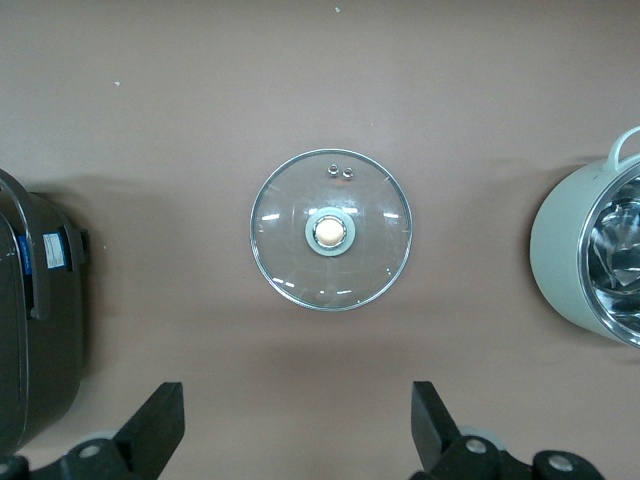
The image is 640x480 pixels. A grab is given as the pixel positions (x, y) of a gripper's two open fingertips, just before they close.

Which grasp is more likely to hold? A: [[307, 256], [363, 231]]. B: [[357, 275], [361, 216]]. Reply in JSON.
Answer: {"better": "A", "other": "slips"}

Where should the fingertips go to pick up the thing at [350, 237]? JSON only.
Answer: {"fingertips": [[300, 223], [360, 238]]}

